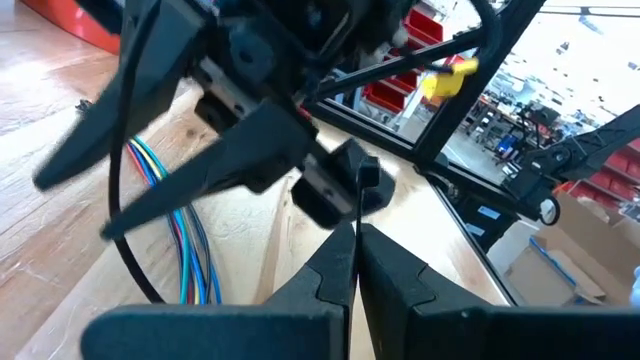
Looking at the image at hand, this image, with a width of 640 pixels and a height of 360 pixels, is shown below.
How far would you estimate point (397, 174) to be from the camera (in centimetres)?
46.4

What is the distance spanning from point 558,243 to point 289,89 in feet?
8.56

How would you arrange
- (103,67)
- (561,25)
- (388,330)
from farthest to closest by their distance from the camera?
(561,25) > (103,67) > (388,330)

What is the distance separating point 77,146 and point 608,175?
4.73m

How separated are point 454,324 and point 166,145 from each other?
0.857ft

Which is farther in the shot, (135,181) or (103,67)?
(103,67)

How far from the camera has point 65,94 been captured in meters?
0.25

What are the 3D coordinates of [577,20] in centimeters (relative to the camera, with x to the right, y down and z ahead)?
(278.2, -176.9, 349.4)

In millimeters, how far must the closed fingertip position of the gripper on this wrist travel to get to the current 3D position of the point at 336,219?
66

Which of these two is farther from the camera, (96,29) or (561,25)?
(561,25)

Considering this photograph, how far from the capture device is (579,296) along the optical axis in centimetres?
189.7

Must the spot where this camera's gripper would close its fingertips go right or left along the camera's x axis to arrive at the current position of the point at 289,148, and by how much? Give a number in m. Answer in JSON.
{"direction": "left", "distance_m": 0.024}

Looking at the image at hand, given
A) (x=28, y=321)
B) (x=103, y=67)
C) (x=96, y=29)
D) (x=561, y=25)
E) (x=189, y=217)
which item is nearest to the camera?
(x=28, y=321)

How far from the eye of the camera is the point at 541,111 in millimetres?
3784

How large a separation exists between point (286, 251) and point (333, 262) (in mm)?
147

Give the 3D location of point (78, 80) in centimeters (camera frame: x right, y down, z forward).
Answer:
(-21.0, -8.8, 27.6)

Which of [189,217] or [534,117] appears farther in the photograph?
[534,117]

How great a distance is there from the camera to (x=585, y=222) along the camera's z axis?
209.0cm

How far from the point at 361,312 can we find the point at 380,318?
5.28 inches

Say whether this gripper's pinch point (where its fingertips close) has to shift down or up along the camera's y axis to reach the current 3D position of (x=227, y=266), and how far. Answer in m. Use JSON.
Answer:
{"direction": "down", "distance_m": 0.028}

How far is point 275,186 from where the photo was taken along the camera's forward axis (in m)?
0.28

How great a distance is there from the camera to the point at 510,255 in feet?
7.72

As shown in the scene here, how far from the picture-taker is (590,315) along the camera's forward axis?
0.112ft

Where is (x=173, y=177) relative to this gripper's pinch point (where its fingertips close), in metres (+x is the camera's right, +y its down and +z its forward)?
(-0.064, -0.021, 0.008)

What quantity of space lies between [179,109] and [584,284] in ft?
8.08

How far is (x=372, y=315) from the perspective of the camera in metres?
0.08

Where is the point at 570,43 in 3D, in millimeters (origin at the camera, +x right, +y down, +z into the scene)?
(2754, -1545, 3553)
